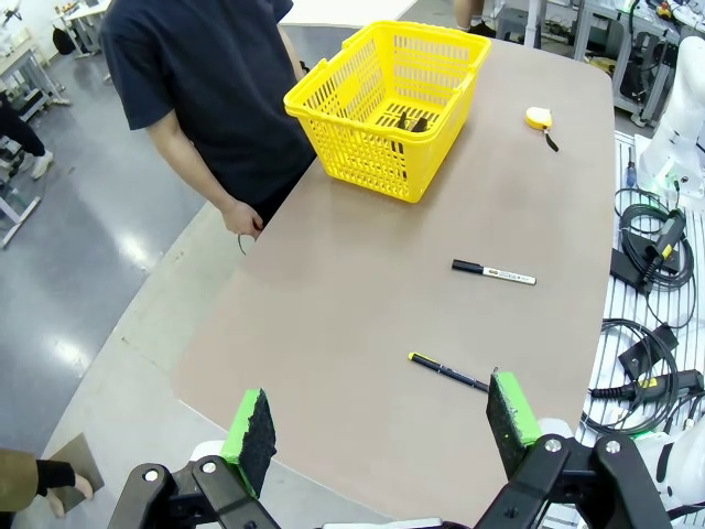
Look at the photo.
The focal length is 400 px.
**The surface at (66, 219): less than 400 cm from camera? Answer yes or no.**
Yes.

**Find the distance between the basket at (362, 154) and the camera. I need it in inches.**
Estimated at 24.2 in.

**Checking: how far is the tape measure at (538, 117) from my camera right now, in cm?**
75.8 cm, roughly.

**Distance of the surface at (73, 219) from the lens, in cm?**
I'd estimate 216.2 cm.

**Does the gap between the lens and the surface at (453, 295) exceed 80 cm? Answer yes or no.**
No.

